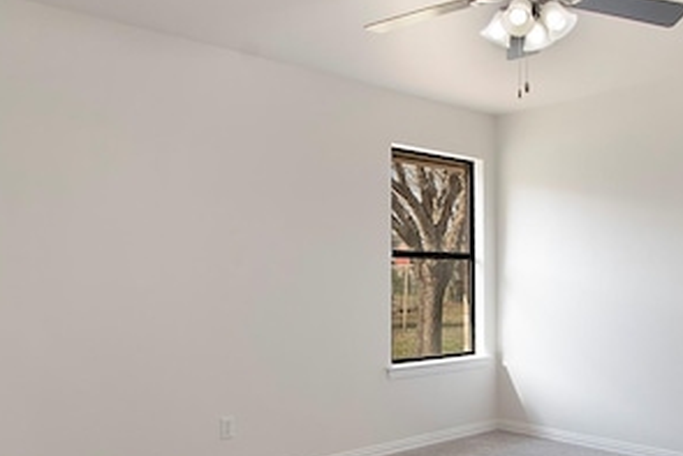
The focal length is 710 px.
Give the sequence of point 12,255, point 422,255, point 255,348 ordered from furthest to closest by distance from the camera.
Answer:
point 422,255 → point 255,348 → point 12,255

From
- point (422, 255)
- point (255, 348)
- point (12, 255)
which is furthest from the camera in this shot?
point (422, 255)

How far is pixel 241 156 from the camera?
4.16m

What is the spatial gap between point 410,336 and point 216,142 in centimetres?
189

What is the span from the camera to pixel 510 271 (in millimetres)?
5262

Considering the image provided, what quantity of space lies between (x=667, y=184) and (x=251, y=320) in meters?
2.69

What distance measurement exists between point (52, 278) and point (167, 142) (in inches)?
34.7

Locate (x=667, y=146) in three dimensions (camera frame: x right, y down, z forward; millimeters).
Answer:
(2077, -521, 4260)

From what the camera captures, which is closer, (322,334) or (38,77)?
(38,77)

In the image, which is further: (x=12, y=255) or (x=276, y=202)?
(x=276, y=202)

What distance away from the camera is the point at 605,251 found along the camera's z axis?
180 inches

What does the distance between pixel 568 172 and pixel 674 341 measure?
1.42 m

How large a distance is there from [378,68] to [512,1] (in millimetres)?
1735

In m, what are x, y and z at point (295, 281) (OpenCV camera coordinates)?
(-0.25, 0.33, 4.33)

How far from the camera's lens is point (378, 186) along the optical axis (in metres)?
4.74

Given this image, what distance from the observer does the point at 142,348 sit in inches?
149

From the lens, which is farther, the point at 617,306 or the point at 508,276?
the point at 508,276

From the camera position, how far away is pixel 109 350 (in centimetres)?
369

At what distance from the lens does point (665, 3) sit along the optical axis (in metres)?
2.44

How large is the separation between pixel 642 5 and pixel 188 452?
10.1 ft

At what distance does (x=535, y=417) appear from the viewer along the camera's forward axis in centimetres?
497

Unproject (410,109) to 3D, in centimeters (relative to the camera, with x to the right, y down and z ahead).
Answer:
(50, -81, 494)

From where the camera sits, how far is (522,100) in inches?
196
